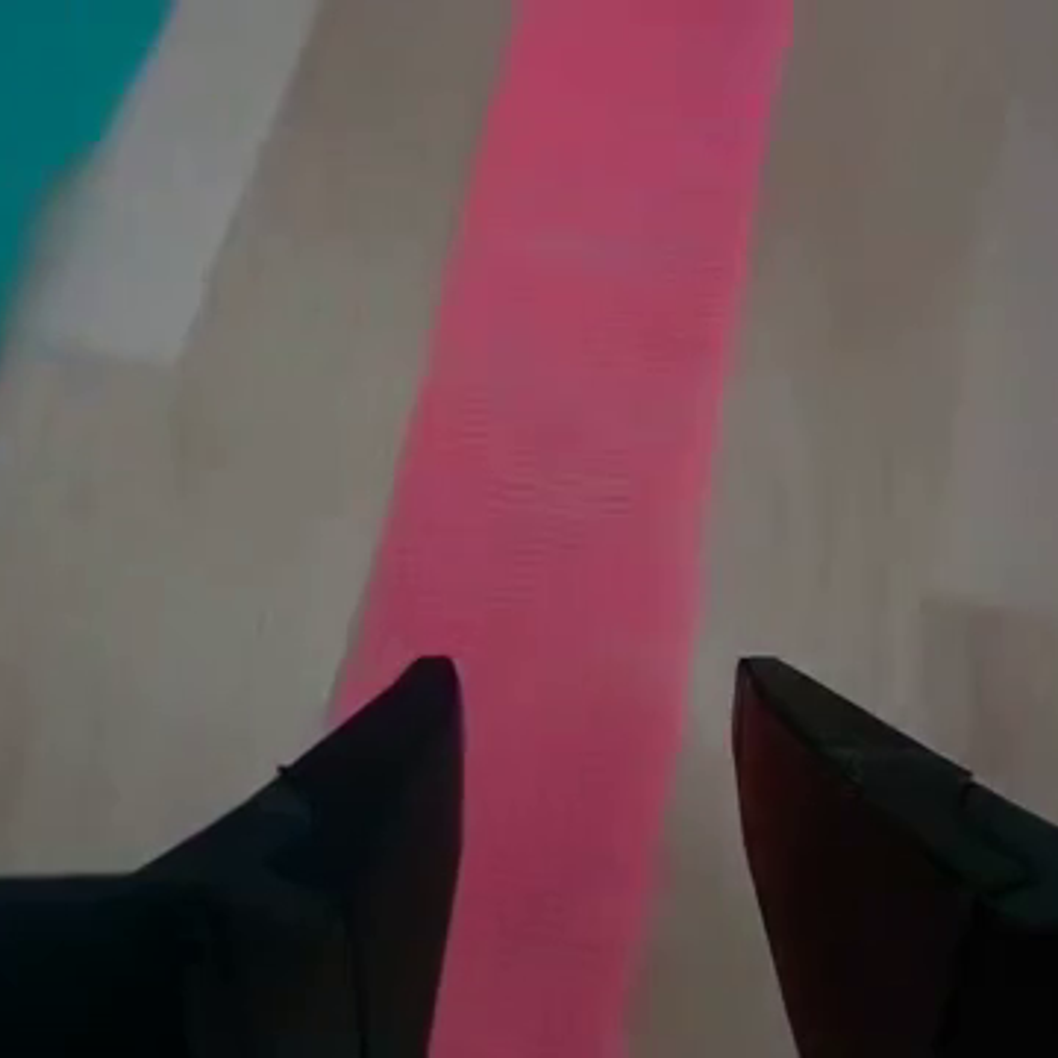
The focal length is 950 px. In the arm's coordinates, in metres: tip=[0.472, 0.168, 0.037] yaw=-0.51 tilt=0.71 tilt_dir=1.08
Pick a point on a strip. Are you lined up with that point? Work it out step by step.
Strip: at (536, 556)
Where the gripper would land if it went straight down: (573, 734)
Error right in the image ~ -0.005 m
Error up in the image ~ 0.027 m
Image right, in the arm's axes = (cos(yaw), sin(yaw)) = (cos(-0.51), sin(-0.51)) = (0.873, -0.488)
Image up, in the arm's axes = (-sin(yaw), cos(yaw)) = (0.488, 0.873)
Move = error right * image right + error up * image up = -0.005 * (0.873, -0.488) + 0.027 * (0.488, 0.873) = (0.009, 0.026) m
Goal = tip + move = (0.472, 0.168) + (0.009, 0.026) = (0.481, 0.194) m
Distance to move = sqrt(0.009**2 + 0.026**2) = 0.028 m
Lined up (within 0.02 m)? 0.028 >= 0.02, so no
